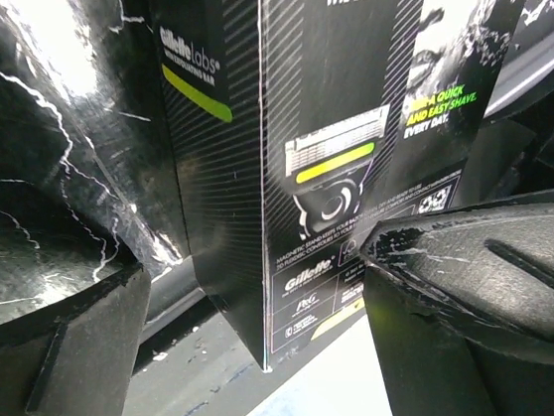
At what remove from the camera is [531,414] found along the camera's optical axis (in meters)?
0.06

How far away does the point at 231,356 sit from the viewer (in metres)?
0.22

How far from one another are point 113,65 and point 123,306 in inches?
2.81

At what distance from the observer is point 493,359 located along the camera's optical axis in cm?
6.9

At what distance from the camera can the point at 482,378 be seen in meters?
0.07

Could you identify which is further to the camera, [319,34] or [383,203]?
[383,203]

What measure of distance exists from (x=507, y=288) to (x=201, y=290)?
0.13 meters

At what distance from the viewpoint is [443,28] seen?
102mm

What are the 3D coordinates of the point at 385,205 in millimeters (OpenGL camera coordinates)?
(36, 1, -130)

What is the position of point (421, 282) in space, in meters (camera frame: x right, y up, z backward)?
(0.046, -0.024, -0.124)

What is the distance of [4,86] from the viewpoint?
96 mm

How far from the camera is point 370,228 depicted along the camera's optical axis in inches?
5.22

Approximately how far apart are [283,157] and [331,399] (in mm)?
338

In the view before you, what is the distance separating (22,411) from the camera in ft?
0.21

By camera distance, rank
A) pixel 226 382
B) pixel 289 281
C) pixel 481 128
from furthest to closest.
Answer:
pixel 226 382
pixel 481 128
pixel 289 281

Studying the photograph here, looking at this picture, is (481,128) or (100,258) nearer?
(100,258)

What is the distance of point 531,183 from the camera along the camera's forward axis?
0.19m

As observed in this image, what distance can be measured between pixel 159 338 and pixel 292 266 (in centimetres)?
10.2

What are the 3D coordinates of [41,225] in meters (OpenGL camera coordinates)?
(-0.074, -0.006, -0.118)

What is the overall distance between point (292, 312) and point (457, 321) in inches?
2.11

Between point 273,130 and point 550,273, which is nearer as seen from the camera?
point 273,130

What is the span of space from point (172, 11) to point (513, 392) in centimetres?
10.2

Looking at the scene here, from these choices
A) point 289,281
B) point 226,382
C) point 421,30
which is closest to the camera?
point 421,30
